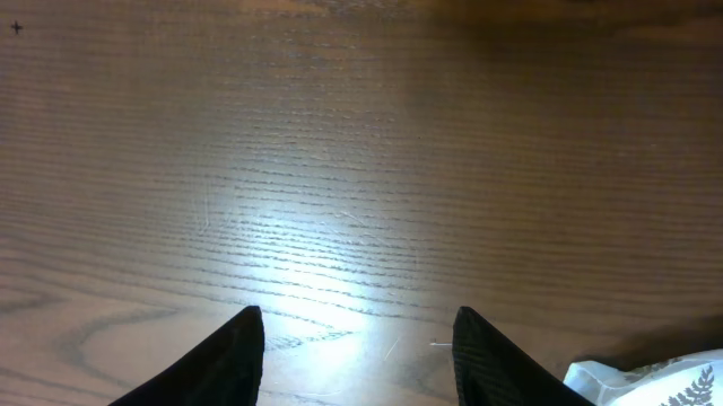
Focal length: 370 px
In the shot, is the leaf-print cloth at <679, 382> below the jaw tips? Yes.
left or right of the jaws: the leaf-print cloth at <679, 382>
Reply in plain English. Right for the leaf-print cloth at <679, 382>.
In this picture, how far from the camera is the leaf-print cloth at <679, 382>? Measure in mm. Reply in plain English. 203 mm.
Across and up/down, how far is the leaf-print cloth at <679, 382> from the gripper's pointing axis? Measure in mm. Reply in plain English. The gripper should go 179 mm right and 106 mm down.
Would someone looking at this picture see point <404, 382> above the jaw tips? No.
